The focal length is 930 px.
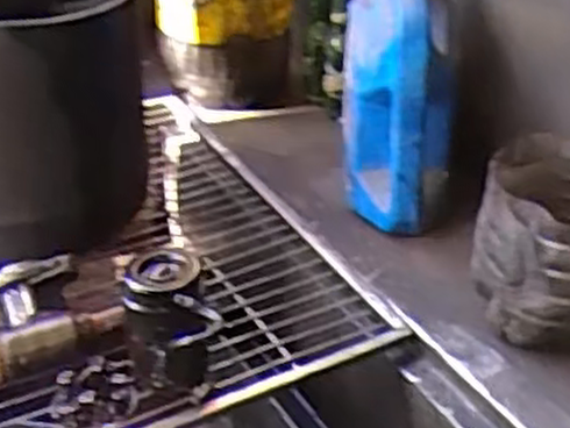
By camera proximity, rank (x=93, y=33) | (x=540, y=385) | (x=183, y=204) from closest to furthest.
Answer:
(x=540, y=385)
(x=93, y=33)
(x=183, y=204)

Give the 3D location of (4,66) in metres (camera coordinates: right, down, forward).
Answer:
(-0.273, -0.143, 0.902)

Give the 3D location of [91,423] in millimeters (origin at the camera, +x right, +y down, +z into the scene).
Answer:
(-167, 180, 822)

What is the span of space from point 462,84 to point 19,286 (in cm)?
54.4

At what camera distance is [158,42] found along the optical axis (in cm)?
131.1

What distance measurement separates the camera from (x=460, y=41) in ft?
3.371

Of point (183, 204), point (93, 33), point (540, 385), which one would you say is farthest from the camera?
point (183, 204)

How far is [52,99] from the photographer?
0.937 meters

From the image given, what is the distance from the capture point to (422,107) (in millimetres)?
932

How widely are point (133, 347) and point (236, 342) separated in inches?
4.09

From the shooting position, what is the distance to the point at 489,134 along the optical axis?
1104mm

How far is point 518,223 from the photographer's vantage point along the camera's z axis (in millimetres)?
837

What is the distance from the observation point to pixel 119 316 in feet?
2.892

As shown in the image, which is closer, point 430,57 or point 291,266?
point 430,57

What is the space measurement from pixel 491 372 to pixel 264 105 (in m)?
0.584

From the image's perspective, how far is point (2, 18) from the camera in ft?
2.913

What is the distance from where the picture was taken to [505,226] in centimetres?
85.3

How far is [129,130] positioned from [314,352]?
303 millimetres

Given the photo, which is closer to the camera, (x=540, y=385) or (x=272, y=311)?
(x=540, y=385)

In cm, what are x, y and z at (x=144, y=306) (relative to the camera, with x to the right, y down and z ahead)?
(-12.1, 7.9, 81.6)

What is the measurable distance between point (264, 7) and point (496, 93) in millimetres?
359

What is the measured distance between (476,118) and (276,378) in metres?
0.423

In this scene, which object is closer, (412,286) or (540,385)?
(540,385)
